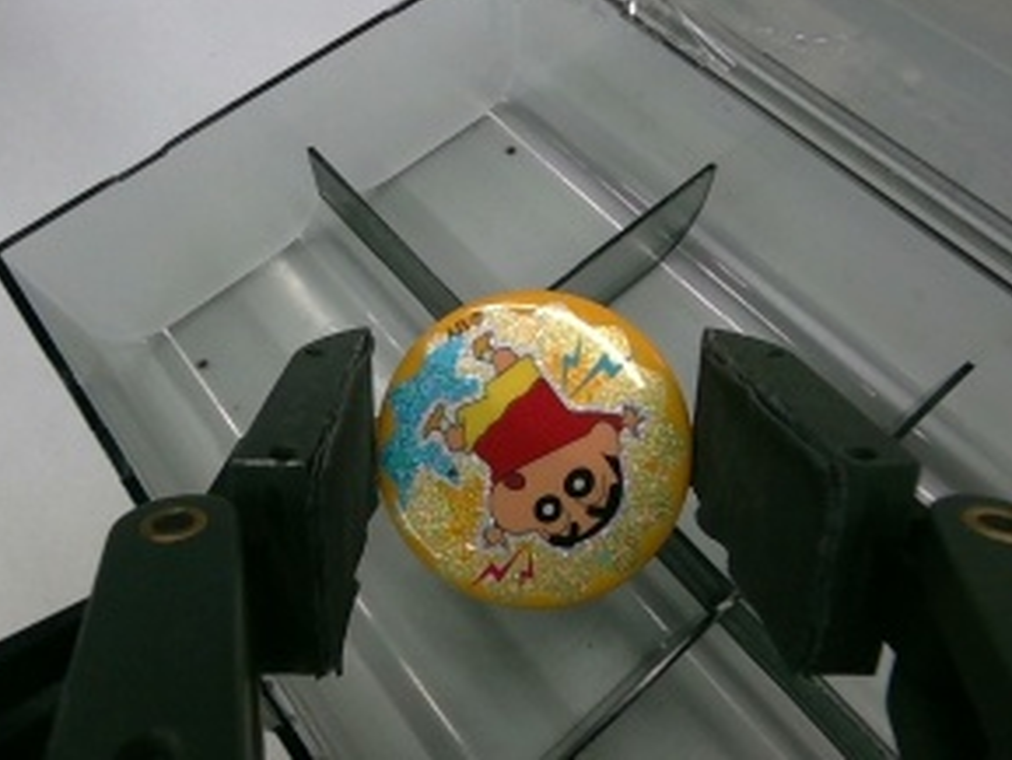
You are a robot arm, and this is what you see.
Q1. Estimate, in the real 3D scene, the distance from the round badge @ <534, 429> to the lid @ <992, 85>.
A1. Looks like 16.8 centimetres.

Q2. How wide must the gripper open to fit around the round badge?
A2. My estimate is 3.7 centimetres.

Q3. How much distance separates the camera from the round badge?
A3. Somewhere near 8.9 centimetres.

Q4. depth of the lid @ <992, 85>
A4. The depth is 18.3 centimetres.

